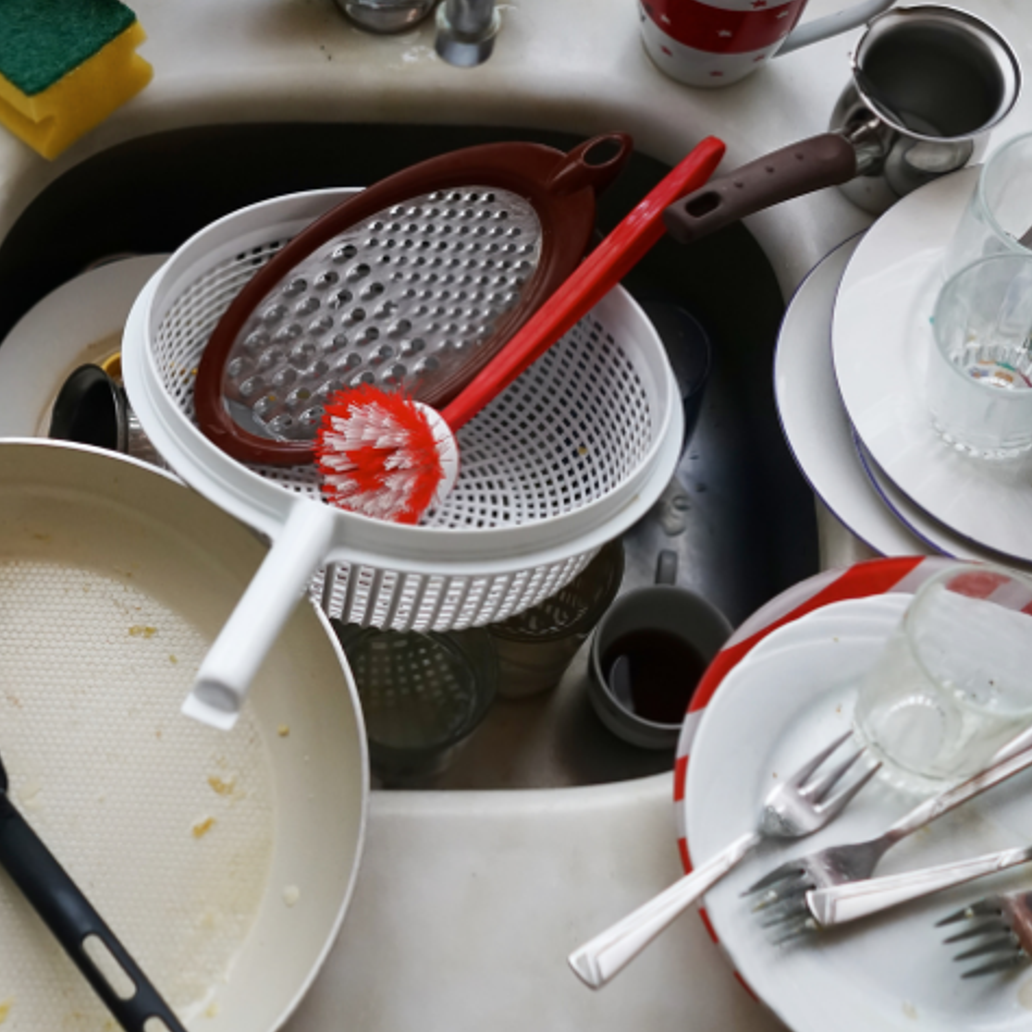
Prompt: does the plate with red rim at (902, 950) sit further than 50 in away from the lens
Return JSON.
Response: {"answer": false}

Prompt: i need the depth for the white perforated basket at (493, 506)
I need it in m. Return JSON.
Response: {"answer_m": 0.999}

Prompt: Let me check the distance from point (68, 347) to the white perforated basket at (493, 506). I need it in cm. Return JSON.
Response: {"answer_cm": 23.5}

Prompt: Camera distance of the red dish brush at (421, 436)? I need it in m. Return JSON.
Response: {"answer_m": 0.926}

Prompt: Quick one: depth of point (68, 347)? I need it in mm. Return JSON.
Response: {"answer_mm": 1077}

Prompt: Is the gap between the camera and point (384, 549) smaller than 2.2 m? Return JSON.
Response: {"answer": true}

